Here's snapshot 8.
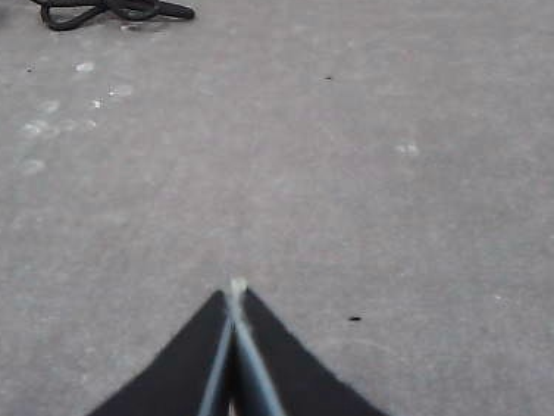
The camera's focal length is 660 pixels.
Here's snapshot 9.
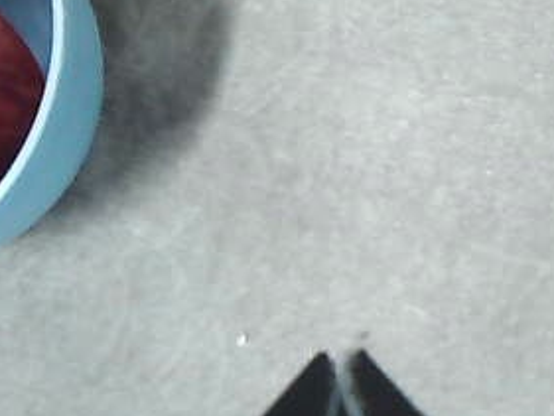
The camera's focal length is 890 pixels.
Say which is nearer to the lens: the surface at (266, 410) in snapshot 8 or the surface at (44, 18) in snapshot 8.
The surface at (266, 410) in snapshot 8

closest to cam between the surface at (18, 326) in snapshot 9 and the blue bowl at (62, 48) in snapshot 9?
The blue bowl at (62, 48) in snapshot 9

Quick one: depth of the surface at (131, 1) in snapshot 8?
~563 millimeters

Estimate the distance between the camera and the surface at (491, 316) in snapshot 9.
~235 millimeters

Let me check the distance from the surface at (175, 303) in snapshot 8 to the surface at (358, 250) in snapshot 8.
~94 millimeters

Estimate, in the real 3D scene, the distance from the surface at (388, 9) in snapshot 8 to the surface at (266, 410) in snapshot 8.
~569 millimeters

